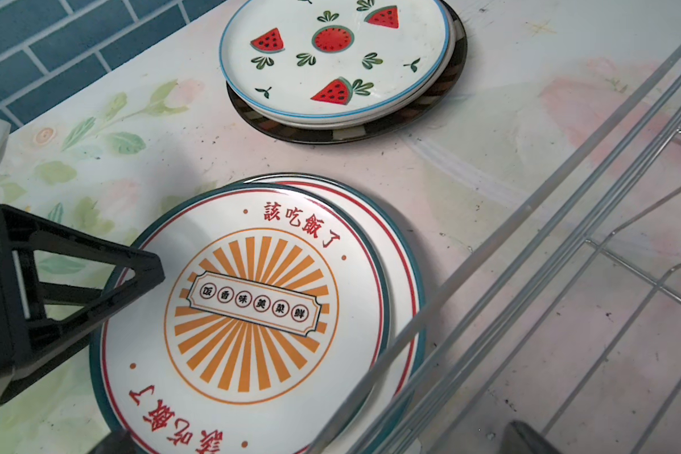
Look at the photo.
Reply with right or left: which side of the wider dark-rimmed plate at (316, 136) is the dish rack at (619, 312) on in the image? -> Right.
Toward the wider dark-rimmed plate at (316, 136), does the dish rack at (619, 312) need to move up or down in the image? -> Up.
